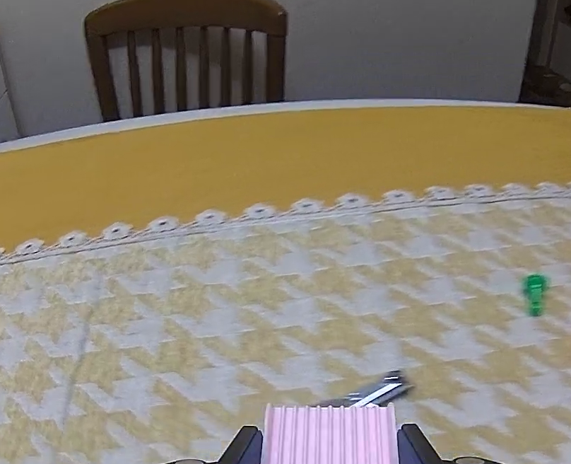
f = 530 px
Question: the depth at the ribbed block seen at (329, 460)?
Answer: Roughly 143 mm

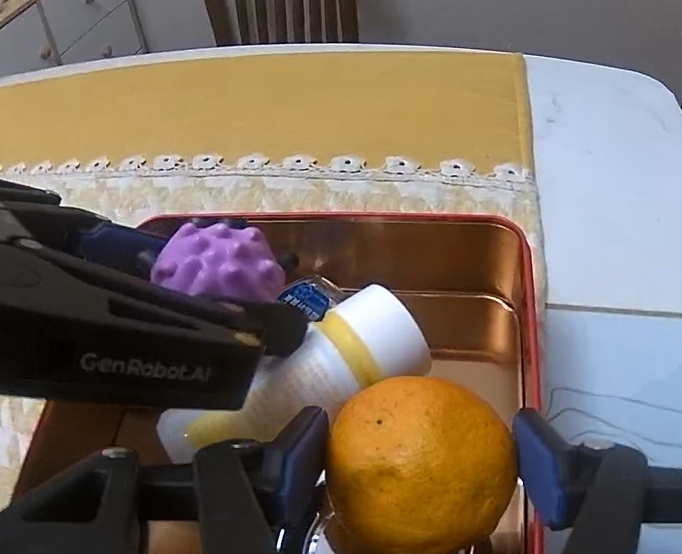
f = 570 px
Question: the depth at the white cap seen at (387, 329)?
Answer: Roughly 217 mm

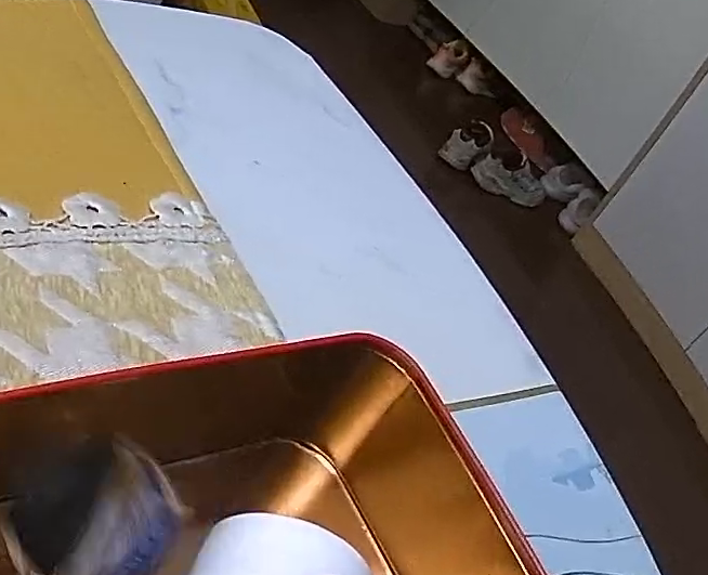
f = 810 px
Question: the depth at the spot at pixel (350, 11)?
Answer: Roughly 2564 mm

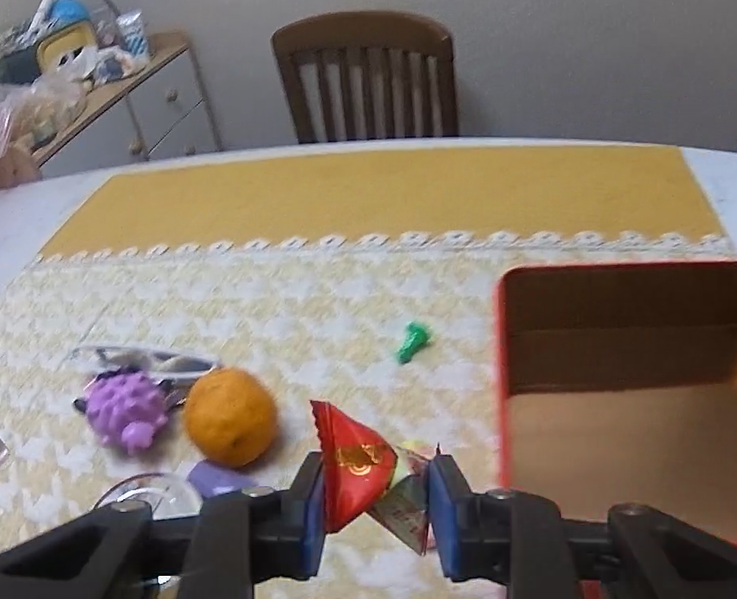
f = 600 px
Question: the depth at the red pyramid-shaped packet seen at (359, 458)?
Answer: Roughly 130 mm

